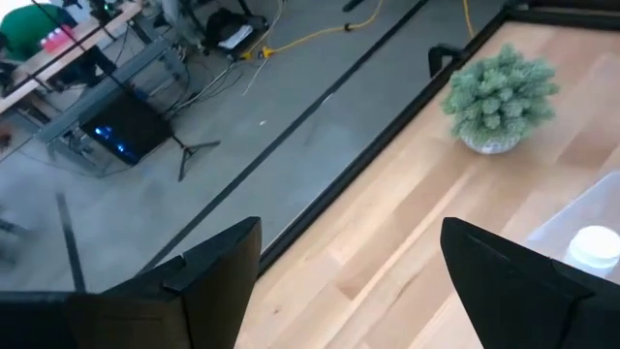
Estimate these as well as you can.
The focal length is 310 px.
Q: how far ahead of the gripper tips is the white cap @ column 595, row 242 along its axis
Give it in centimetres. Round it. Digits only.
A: 19
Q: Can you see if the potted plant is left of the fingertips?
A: No
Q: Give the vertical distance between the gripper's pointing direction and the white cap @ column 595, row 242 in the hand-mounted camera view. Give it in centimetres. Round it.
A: down by 12
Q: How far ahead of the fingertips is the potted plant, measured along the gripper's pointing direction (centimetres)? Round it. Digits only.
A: 33
